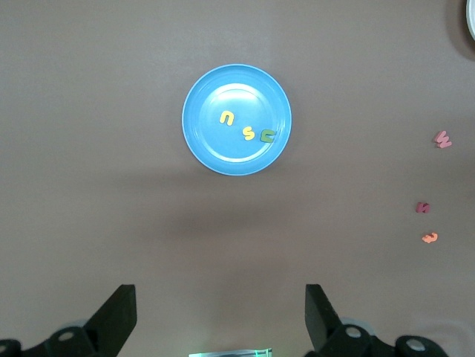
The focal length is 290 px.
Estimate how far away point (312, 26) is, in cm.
51.3
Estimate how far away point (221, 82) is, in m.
0.513
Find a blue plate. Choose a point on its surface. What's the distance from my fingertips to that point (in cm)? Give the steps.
Where the fingertips would meet: pixel (221, 290), depth ≈ 16.4 cm
Blue plate: pixel (236, 118), depth ≈ 53.6 cm
Forward = object depth - fingertip depth = 53.6 - 16.4 = 37.2 cm
Right of the fingertips ≈ 0.4 cm
Down from the fingertips ≈ -17.9 cm
Straight-line distance = √(forward² + right² + down²) = √(37.2² + 0.4² + (-17.9)²) = 41.3 cm
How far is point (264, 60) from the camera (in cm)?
51.9
